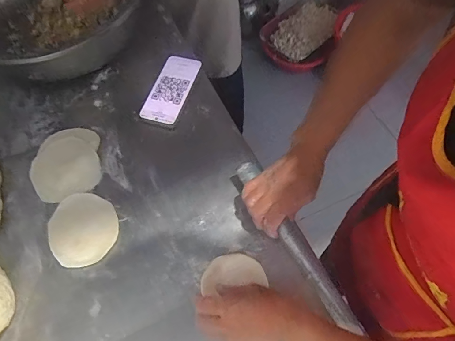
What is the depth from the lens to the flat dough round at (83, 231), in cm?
52.0
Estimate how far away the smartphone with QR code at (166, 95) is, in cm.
62.0
